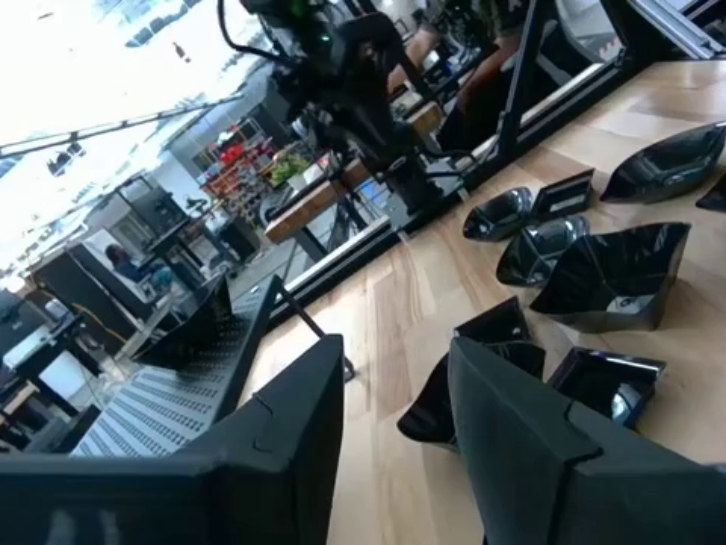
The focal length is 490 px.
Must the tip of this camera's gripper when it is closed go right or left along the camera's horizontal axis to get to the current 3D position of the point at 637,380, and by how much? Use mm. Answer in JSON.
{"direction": "right", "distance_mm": 148}

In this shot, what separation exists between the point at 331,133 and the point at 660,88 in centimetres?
41.4

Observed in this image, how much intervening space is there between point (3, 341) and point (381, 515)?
13.309 feet

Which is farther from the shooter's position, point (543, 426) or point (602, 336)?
point (602, 336)

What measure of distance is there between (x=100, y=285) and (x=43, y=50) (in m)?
1.904

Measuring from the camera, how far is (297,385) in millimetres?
79

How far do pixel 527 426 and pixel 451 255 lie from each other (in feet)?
1.788

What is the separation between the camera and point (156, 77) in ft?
13.747

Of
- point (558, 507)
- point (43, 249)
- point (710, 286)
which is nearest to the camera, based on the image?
point (558, 507)

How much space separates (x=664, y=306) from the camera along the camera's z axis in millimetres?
314

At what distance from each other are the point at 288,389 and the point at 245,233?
4.423 m

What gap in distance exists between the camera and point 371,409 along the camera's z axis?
454 millimetres

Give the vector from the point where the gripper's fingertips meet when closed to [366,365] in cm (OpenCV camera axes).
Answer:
(-0.6, 7.9, 41.5)

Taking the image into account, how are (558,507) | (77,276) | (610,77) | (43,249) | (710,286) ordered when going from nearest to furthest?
(558,507), (710,286), (610,77), (77,276), (43,249)

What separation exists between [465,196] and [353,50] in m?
0.322

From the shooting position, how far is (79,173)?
4.281 m

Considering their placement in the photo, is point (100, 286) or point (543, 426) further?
point (100, 286)

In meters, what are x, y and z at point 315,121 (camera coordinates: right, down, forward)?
(-0.056, -0.177, 0.579)

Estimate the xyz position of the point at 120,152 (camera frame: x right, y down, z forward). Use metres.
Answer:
(-2.170, -1.075, 4.362)

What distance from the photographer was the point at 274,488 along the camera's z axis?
0.048 m

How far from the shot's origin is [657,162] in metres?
0.415

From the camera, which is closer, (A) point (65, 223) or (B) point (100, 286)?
(B) point (100, 286)

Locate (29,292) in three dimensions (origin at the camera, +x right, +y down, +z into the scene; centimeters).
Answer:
(-251.3, 15.4, 365.0)

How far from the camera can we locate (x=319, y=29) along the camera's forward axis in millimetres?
506

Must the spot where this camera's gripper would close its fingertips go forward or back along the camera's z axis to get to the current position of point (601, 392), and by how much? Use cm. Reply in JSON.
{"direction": "forward", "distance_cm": 18.1}

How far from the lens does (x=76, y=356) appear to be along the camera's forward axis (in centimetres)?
359.3

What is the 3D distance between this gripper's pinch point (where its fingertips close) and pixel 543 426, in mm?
45
